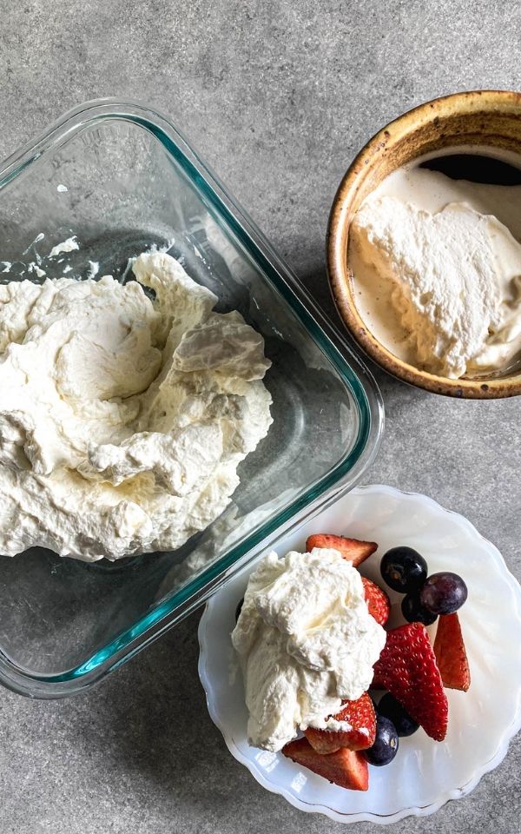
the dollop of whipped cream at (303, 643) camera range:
36.8 centimeters
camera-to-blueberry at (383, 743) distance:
39.7 centimeters
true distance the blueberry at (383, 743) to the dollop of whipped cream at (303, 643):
6.2 centimeters
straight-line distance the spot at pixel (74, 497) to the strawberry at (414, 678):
14.5 centimeters
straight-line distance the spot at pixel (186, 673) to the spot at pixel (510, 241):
20.8 centimeters
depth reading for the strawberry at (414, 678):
39.7 centimeters
